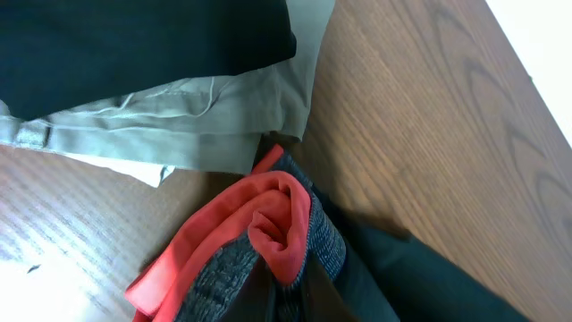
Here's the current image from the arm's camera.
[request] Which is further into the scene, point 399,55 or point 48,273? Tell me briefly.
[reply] Checking point 399,55 against point 48,273, the farther from the camera turns out to be point 399,55.
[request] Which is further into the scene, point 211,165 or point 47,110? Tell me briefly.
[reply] Checking point 211,165 against point 47,110, the farther from the camera turns out to be point 211,165.
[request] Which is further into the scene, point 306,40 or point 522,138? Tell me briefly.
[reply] Checking point 306,40 against point 522,138, the farther from the camera turns out to be point 522,138.
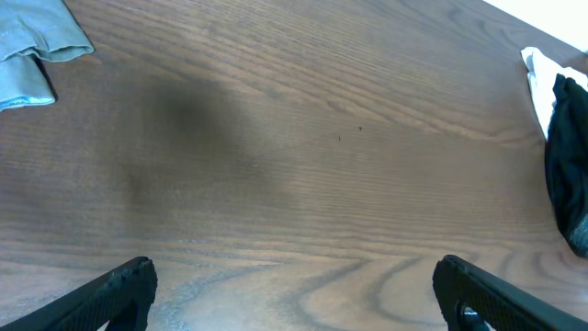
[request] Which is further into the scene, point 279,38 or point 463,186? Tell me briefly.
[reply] Checking point 279,38 against point 463,186, the farther from the camera turns out to be point 463,186.
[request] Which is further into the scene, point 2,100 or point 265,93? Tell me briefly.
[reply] Checking point 2,100 against point 265,93, the farther from the camera turns out to be point 265,93.
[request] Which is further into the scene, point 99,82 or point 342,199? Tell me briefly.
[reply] Checking point 99,82 against point 342,199, the farther from the camera turns out to be point 342,199.
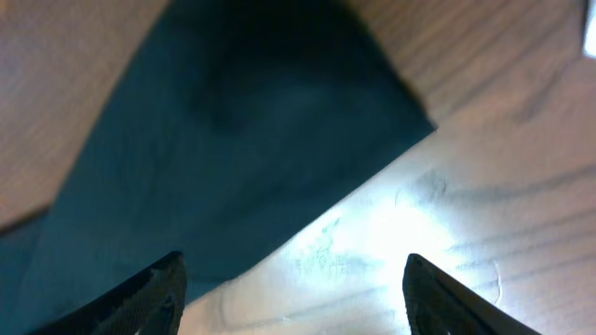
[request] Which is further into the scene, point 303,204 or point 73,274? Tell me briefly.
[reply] Checking point 303,204 against point 73,274, the farther from the camera turns out to be point 73,274.
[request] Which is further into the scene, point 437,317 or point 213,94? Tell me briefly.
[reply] Checking point 437,317 against point 213,94, the farther from the camera turns out to be point 213,94.
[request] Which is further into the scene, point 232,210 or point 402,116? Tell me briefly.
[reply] Checking point 232,210 against point 402,116, the farther from the camera turns out to be point 232,210.
